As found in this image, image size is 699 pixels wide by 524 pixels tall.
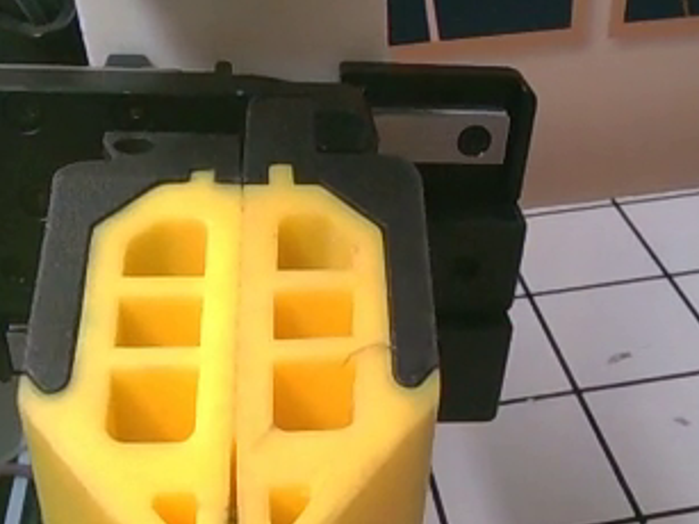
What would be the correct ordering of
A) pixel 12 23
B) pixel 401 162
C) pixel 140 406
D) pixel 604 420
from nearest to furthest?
pixel 140 406
pixel 401 162
pixel 12 23
pixel 604 420

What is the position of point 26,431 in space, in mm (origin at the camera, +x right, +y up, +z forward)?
(-37, -20, 103)

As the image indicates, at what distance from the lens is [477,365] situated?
0.562 ft

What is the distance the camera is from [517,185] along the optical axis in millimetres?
167

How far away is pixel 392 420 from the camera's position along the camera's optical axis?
104 mm

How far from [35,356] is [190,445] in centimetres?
2.2

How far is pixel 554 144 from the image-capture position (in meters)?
0.757

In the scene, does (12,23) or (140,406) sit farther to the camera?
(12,23)

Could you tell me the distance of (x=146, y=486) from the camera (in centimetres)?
9.7

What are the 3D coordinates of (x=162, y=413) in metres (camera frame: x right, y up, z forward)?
(-0.023, -0.018, 0.108)

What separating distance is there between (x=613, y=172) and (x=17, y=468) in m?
0.529

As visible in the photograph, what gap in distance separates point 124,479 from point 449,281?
0.082m

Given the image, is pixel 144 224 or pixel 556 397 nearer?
pixel 144 224

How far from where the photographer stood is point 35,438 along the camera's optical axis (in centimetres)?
10.2

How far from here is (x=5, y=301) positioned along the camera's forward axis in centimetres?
15.8

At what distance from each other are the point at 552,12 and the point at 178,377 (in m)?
0.654

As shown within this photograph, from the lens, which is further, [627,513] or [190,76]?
[627,513]

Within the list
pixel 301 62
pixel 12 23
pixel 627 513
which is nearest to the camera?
pixel 301 62

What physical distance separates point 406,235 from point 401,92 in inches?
1.79

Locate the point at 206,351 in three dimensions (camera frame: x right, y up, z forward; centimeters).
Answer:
(-1.7, -1.1, 10.8)

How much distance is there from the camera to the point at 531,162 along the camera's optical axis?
0.763 m

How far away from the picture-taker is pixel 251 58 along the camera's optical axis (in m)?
0.161

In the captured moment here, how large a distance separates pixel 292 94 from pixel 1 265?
5.7 cm
